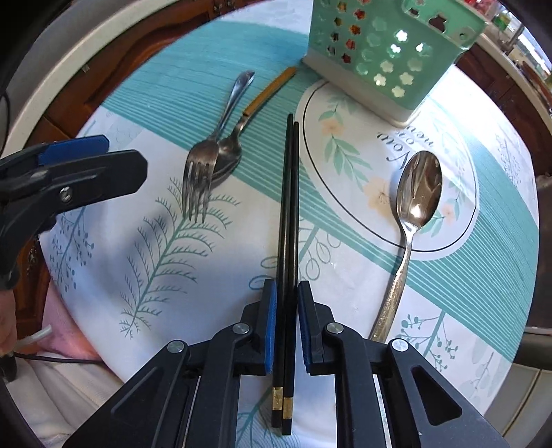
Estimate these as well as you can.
Guess how far the printed circle seen at x=462, y=220 is from the lens. Answer in a sentence. The printed circle seen at x=462, y=220 sits about 0.143 meters away.
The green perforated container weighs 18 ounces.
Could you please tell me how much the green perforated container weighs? The green perforated container weighs 18 ounces.
What depth does the camera see the large steel spoon seen at x=416, y=196 at? Answer in a sentence. It's about 0.126 meters away.
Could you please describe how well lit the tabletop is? The tabletop is well lit, with its printed pattern easy to see.
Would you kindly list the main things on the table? Fork, two spoons, black sticks, green perforated container
what is distance of the spot at pixel x=129, y=196 to the camera
Tell me briefly. 0.136 meters or so.
Between the printed circle seen at x=462, y=220 and the large steel spoon seen at x=416, y=196, what's the distance? Tell me briefly. Around 0.074 meters.
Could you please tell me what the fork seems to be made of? The fork seems to be made of metal.
